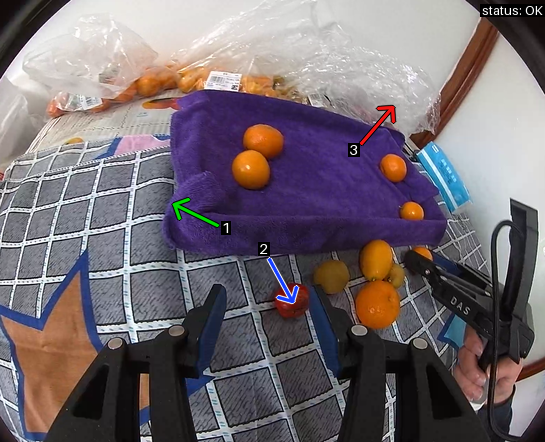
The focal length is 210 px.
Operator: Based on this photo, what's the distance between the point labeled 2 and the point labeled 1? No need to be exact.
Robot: 4 inches
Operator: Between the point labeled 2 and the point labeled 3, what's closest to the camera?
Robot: the point labeled 2
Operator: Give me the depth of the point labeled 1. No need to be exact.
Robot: 5 inches
